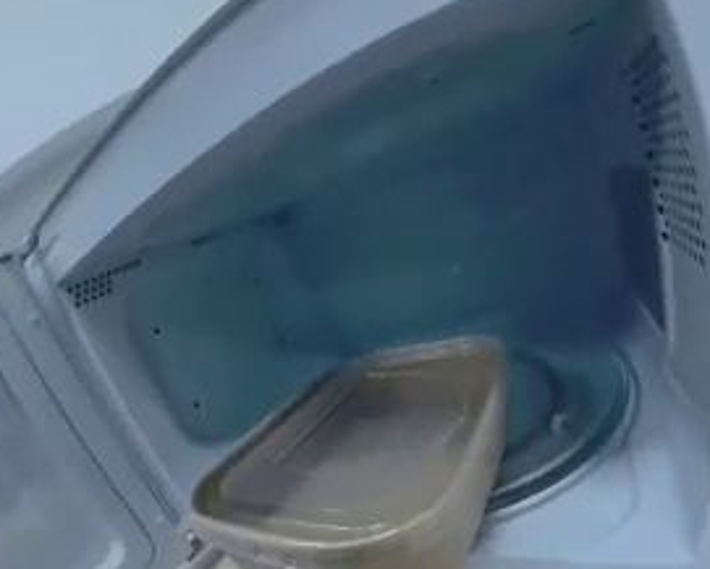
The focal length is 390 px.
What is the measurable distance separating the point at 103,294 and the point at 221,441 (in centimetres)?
13.6

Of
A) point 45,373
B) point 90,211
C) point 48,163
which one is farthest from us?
point 48,163

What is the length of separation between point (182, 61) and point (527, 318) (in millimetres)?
309

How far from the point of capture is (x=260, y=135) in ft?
0.43

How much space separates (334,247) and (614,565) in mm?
340

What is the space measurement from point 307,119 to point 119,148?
7.1cm

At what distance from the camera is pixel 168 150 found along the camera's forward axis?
13.0cm

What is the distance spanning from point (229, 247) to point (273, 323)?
0.09 m

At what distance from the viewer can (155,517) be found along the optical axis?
0.20m

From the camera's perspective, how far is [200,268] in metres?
0.31

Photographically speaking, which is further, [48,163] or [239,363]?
[48,163]

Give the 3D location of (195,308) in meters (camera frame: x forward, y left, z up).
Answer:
(0.299, 0.125, -0.015)

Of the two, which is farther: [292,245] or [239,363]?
[292,245]

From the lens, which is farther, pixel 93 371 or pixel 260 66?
pixel 93 371

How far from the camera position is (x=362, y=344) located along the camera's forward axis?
0.41m

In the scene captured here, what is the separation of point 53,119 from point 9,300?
0.97 metres

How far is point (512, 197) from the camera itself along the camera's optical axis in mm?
318

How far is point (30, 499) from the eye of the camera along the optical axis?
157mm

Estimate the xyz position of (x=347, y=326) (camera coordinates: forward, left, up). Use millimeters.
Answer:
(418, 8, -43)

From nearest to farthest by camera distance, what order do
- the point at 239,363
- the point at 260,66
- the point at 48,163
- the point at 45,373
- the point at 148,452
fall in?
1. the point at 260,66
2. the point at 45,373
3. the point at 148,452
4. the point at 239,363
5. the point at 48,163

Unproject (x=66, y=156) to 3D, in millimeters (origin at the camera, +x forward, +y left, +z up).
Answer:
(953, 764, 401)

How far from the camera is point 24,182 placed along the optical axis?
915 mm

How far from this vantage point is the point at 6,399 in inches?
6.43
